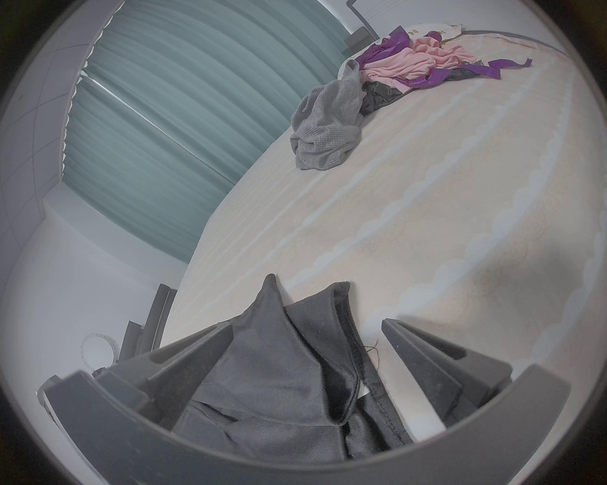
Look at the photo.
Need to know the nearer one: the spot at 188,142 or the spot at 354,277.
the spot at 354,277
Checking: how far is the spot at 246,310 from my camera right now? [mm] No need to be exact.
217 mm
Looking at this photo, is the spot at 356,173 or the spot at 246,166 farther from where the picture was taken?
the spot at 246,166
So which is further, the spot at 189,248 or the spot at 243,152?
the spot at 189,248
